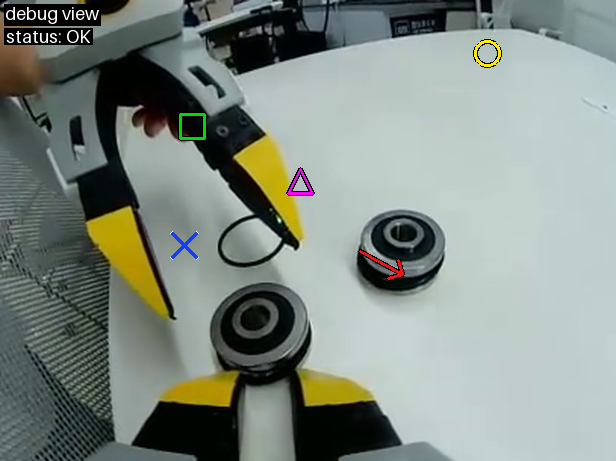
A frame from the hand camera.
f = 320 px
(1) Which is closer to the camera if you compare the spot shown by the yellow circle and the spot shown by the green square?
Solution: spot shown by the green square
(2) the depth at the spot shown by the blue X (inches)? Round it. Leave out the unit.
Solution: 8
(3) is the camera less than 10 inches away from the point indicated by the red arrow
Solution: yes
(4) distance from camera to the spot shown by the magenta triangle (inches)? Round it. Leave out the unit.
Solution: 9
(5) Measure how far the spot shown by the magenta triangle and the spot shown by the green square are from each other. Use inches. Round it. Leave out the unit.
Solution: 4
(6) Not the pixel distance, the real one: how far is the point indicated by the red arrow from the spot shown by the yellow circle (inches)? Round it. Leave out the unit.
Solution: 23
